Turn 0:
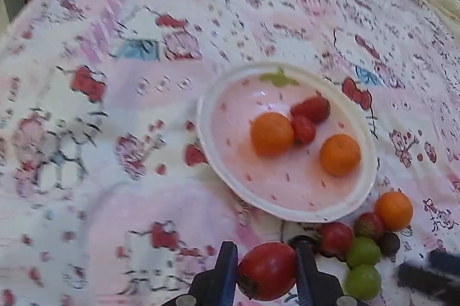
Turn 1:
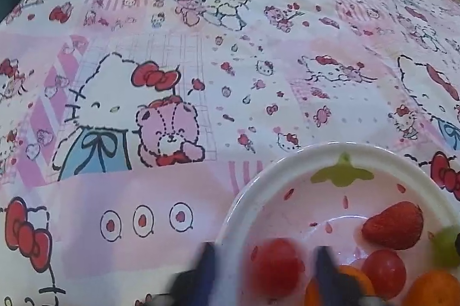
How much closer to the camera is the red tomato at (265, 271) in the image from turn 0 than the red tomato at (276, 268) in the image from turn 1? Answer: 3.2cm
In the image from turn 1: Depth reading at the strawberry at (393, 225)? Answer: 16.5cm
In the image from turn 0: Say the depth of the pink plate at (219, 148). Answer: 24.3cm
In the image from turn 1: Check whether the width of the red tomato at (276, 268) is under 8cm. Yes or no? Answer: Yes
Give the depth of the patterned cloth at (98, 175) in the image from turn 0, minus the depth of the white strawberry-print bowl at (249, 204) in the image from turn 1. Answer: 4.2cm
